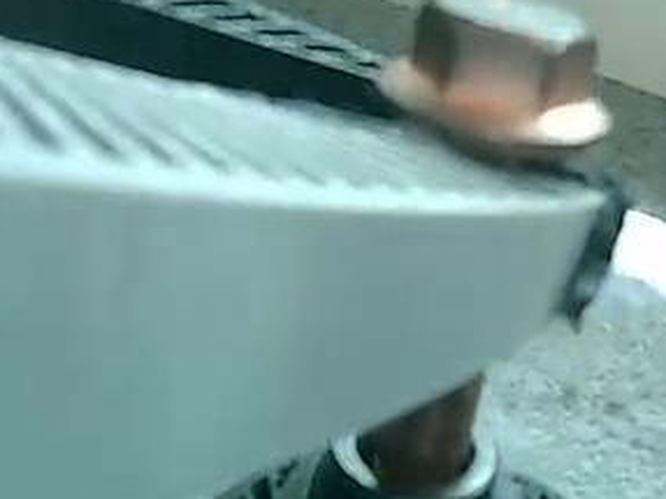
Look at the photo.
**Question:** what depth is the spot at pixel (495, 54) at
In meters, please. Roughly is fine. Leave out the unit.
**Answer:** 0.09

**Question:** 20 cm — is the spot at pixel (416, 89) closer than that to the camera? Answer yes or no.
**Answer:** yes

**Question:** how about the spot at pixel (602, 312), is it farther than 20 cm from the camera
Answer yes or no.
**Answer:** yes

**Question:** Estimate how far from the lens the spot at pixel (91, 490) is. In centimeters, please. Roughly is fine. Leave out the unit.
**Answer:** 5

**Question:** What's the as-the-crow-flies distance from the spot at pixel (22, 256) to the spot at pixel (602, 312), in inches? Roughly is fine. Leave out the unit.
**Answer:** 12

